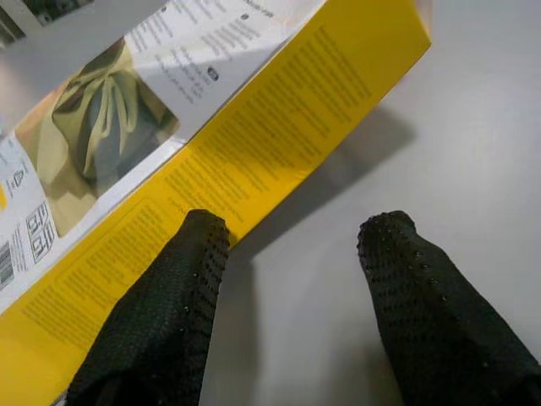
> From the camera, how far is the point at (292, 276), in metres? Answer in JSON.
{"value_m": 0.110}
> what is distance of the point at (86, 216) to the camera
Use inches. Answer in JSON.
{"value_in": 4.2}
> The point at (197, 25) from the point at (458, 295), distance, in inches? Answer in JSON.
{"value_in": 4.4}
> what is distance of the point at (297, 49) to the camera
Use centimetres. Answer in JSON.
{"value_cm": 9.1}
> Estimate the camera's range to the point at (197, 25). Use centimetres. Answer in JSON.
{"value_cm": 11.6}
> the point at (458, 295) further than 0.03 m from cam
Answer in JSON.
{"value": true}
